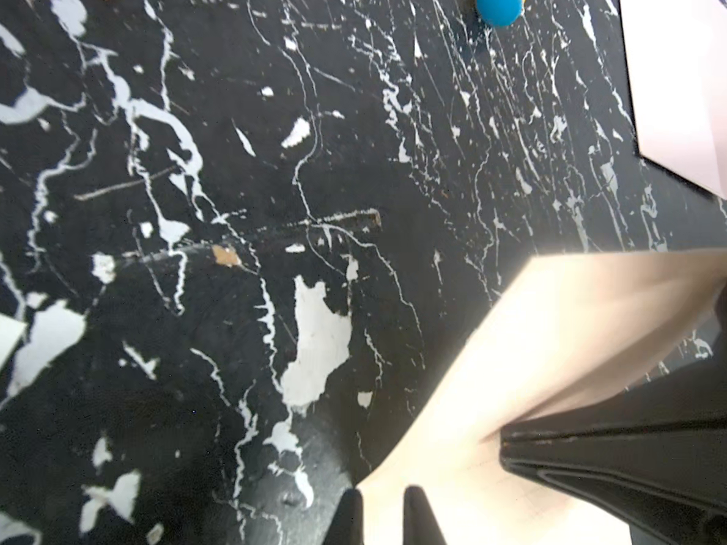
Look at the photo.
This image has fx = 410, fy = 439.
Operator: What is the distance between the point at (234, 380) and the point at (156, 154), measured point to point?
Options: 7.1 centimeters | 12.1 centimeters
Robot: 7.1 centimeters
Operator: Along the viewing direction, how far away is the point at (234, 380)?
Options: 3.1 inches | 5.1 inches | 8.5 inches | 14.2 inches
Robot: 5.1 inches
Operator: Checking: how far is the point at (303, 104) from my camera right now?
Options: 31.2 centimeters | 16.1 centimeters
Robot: 16.1 centimeters
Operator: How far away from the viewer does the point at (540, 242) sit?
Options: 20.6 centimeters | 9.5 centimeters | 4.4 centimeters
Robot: 20.6 centimeters
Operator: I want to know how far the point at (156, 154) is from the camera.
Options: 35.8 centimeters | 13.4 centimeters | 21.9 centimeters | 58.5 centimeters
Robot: 13.4 centimeters
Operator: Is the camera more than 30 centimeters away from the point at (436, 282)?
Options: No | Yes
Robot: No
